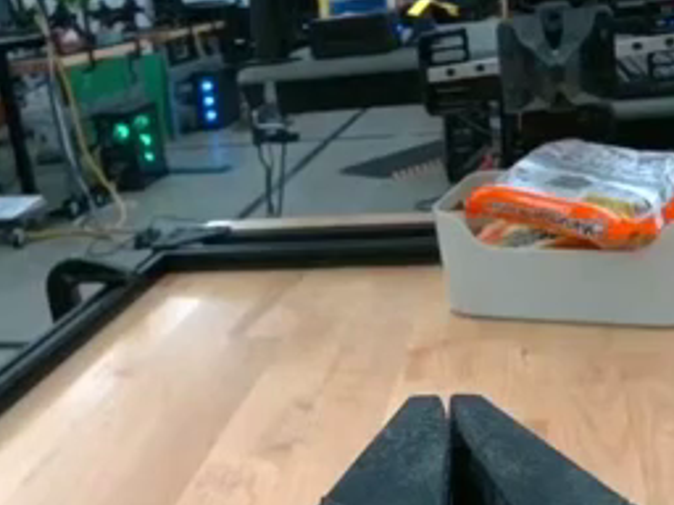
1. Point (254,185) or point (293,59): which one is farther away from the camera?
point (254,185)
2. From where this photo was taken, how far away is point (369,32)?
~1.182 meters
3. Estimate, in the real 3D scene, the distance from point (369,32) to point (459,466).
~1.138 meters
